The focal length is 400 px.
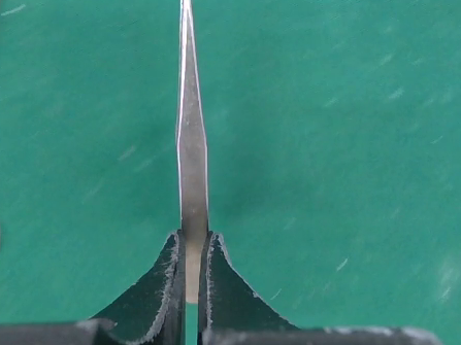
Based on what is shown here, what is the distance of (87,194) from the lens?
18.1 cm

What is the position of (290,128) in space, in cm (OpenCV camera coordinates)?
(2.6, -1.9, 17.3)

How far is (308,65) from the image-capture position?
0.165 meters

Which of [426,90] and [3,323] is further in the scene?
[3,323]

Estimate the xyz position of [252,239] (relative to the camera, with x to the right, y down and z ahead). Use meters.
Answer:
(0.010, 0.031, 0.188)

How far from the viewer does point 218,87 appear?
0.549ft

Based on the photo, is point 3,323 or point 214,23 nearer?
point 214,23

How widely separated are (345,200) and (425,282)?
0.196 ft

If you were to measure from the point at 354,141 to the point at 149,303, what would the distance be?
0.122m

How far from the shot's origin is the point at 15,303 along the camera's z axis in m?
0.197

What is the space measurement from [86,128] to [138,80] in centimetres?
3.1

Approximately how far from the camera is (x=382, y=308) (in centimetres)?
19.8

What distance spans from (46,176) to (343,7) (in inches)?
5.71

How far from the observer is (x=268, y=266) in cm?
19.2

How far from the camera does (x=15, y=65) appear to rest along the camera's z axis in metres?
0.164

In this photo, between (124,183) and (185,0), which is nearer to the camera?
(185,0)

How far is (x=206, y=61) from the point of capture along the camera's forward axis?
16.4 cm
